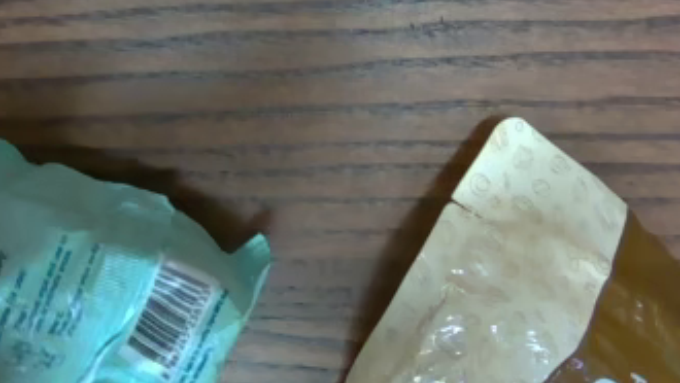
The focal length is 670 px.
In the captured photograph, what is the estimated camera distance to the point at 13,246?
151 millimetres

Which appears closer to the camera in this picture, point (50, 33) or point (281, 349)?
point (50, 33)

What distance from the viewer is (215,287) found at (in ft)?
0.536

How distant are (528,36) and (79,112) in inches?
4.63

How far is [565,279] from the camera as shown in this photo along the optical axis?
165mm

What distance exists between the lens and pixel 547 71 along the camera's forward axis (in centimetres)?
17.7

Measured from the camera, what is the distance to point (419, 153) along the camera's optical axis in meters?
0.179

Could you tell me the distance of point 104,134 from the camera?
0.172 m

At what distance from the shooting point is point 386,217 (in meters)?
0.183

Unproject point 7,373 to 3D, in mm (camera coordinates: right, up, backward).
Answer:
(-80, -44, -156)

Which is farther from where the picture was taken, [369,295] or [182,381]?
[369,295]

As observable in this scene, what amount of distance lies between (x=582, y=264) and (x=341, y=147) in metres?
0.067

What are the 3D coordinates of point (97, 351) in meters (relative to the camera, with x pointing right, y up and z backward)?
(-0.061, -0.040, -0.163)

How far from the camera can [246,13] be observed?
167mm

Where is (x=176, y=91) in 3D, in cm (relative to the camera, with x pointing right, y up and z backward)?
(-4.2, 2.6, -17.0)

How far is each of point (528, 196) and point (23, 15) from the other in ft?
0.439

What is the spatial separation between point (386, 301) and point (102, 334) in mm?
77

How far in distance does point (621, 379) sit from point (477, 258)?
1.80 inches

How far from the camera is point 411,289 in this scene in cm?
16.5

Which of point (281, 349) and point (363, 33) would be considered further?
point (281, 349)

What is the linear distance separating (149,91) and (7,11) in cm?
4.0
